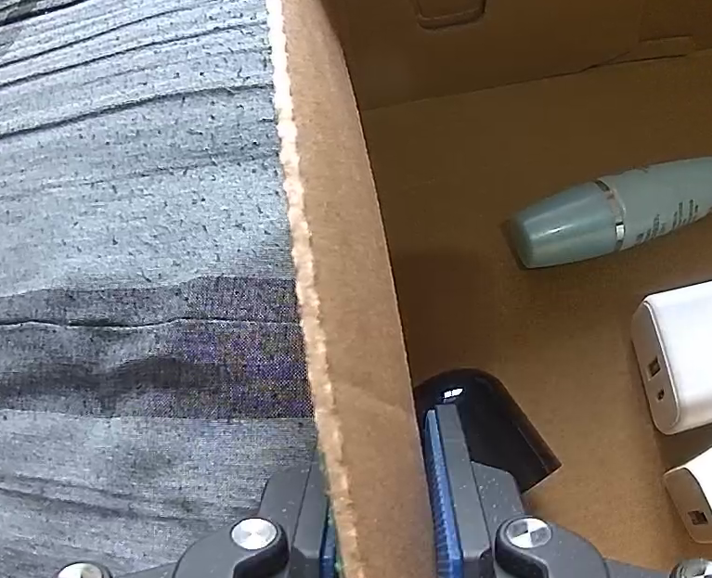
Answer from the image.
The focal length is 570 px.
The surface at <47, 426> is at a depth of 19.8cm.
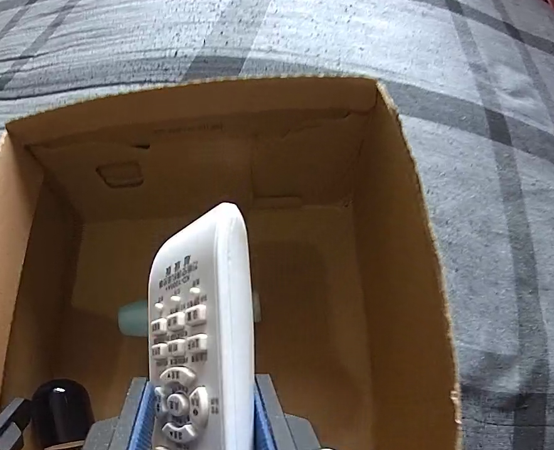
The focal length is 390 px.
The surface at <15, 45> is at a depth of 45.8cm.
